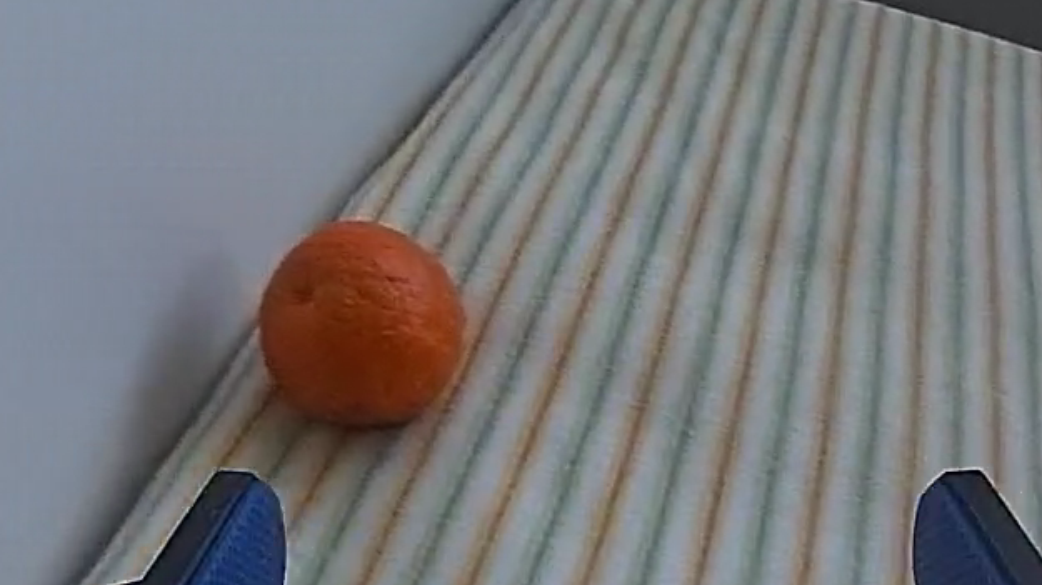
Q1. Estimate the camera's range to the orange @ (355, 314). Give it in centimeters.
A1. 17.5cm.

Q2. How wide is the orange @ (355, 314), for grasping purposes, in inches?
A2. 1.5in.

